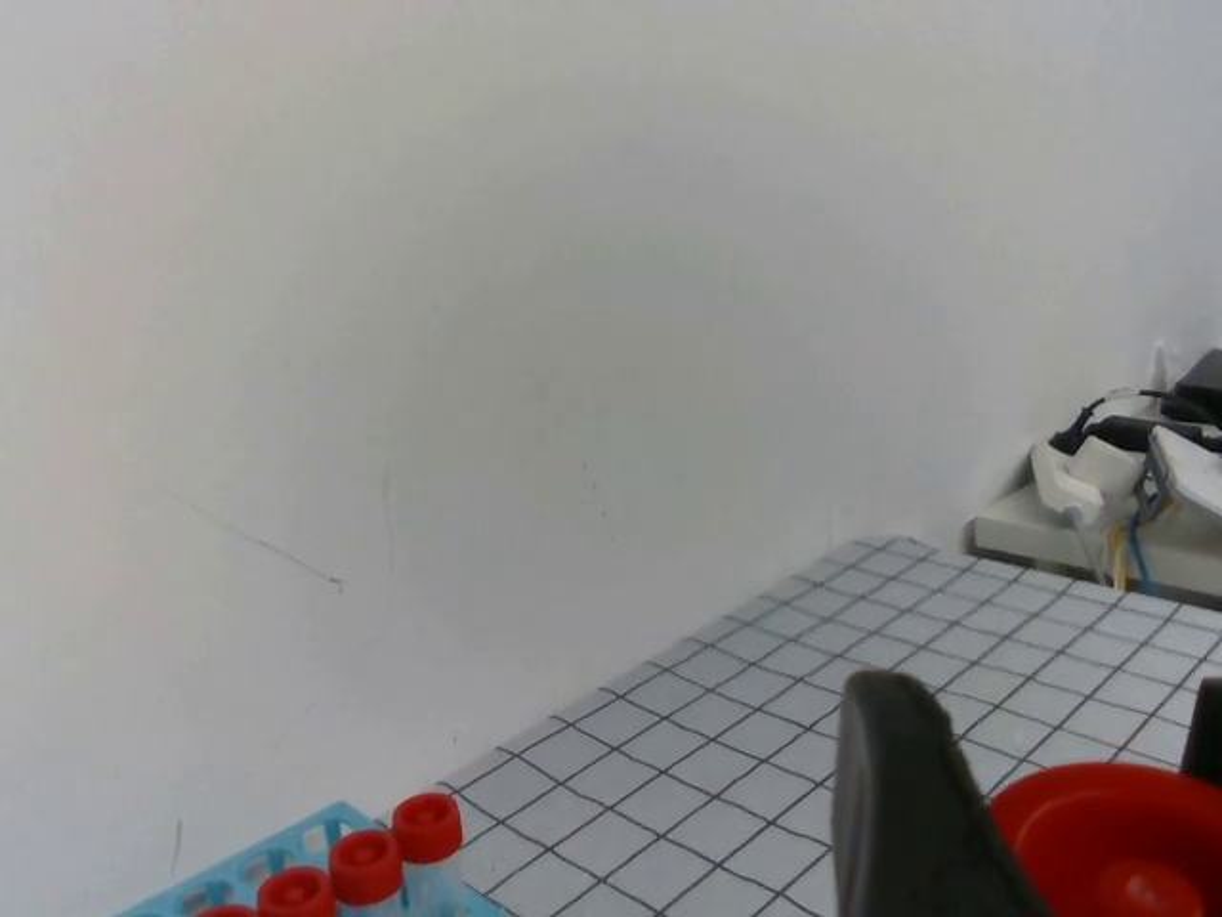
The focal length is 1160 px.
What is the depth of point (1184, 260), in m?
1.533
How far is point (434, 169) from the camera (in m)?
0.611
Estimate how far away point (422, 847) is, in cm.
47.0
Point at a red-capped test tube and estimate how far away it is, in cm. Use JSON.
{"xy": [426, 822], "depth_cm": 47.6}
